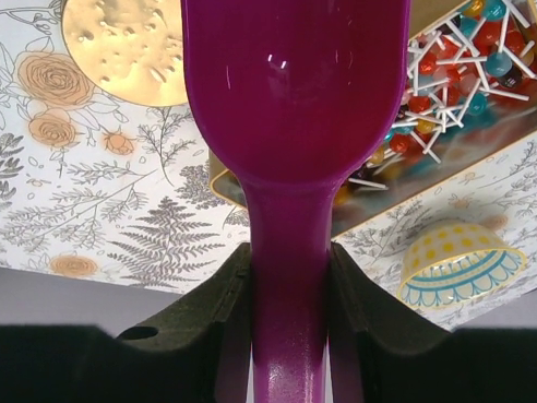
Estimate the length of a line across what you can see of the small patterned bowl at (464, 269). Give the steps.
Real size ≈ 9.7 cm
Edge pixels: (401, 274), (512, 247)
Apparent size = √((512 - 401)² + (274 - 247)²) = 114 px
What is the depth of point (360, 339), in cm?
6.7
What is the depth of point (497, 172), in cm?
37.1
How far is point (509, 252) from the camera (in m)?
0.41
